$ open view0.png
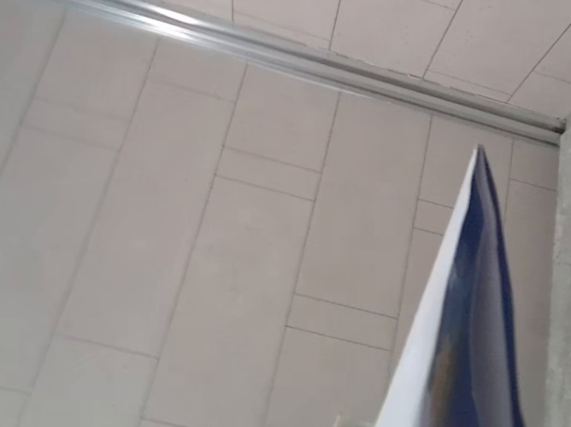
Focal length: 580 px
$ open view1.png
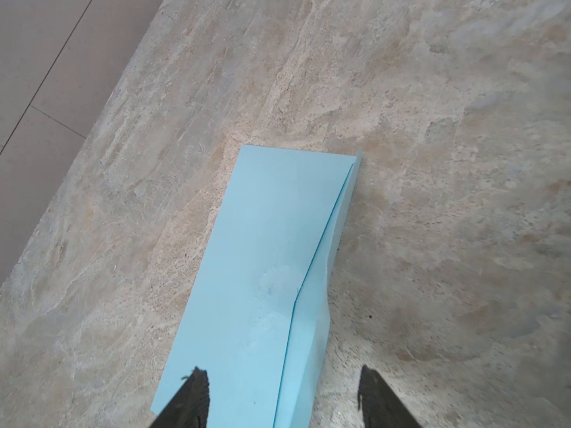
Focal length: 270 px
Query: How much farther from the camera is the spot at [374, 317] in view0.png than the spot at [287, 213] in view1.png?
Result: 49.9 cm.
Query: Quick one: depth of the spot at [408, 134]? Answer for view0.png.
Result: 77.0 cm.
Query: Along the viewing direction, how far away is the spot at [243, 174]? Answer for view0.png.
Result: 75.4 cm.
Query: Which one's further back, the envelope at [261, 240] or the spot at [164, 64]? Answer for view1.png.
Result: The spot at [164, 64].
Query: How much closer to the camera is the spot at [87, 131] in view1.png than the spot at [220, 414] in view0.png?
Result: 26.5 cm.
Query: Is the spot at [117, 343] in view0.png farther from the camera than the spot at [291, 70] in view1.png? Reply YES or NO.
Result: YES.
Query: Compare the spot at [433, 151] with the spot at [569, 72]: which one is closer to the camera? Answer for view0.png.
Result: The spot at [569, 72].
